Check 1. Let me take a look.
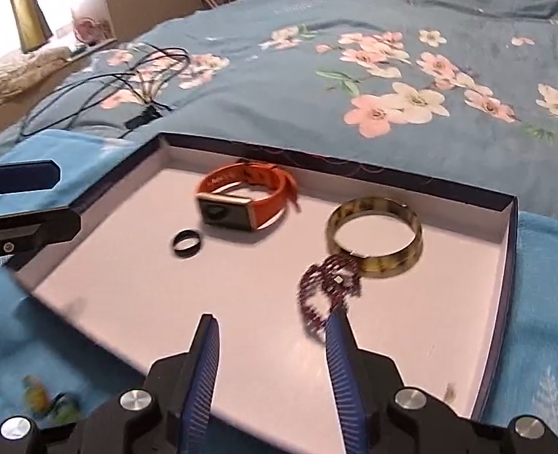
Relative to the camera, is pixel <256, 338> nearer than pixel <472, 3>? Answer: yes
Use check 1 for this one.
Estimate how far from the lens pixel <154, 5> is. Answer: 233.7 centimetres
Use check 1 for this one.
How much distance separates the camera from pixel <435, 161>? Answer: 42.2 centimetres
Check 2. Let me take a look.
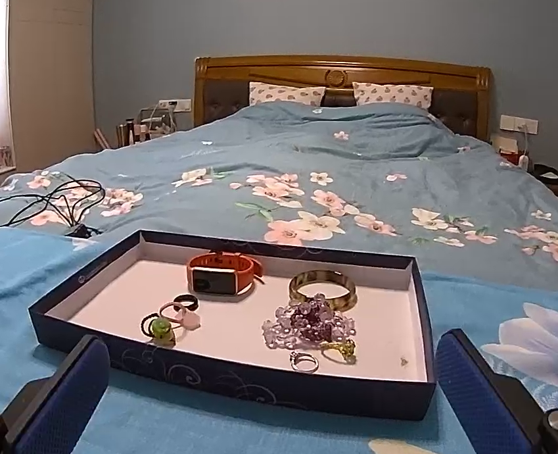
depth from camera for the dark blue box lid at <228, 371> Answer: 23.4 centimetres
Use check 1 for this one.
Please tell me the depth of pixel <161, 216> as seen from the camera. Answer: 30.2 centimetres
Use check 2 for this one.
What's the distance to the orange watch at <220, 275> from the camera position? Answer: 35.7 centimetres
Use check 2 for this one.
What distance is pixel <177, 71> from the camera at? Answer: 253.3 centimetres
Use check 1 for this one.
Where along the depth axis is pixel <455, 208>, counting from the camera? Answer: 24.4 centimetres
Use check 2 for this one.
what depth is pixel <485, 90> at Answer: 199.3 centimetres
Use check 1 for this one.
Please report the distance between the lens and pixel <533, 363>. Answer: 16.9 centimetres
